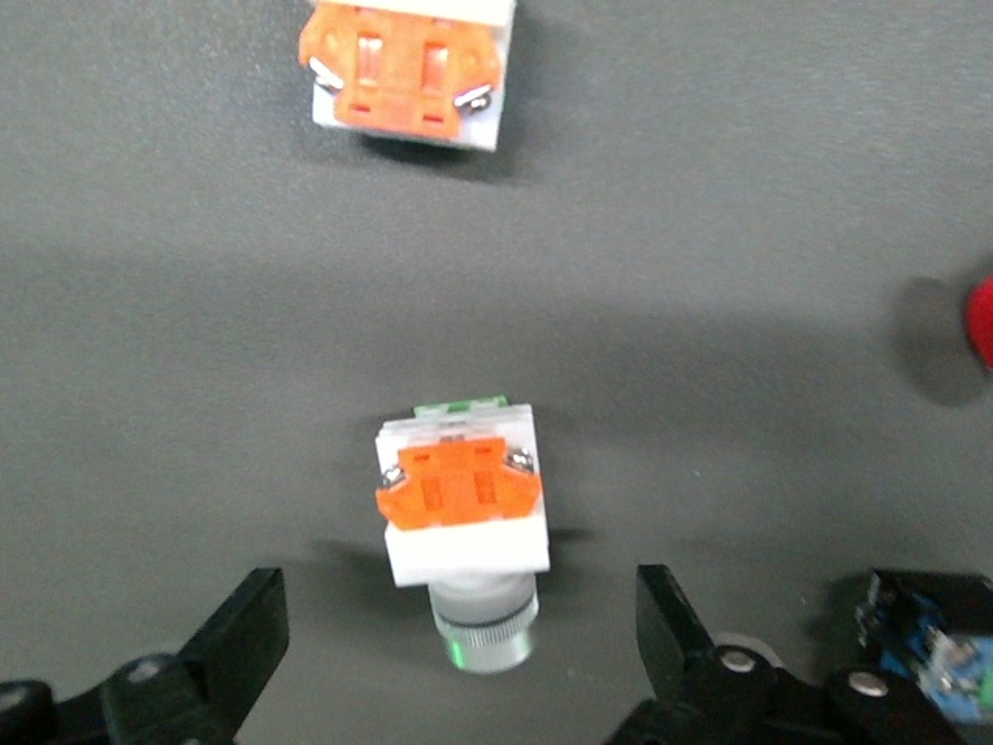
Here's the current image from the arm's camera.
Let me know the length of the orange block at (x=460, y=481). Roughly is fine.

~4 cm.

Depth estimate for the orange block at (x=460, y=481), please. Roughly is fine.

~14 cm.

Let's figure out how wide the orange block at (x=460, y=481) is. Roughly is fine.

~2 cm.

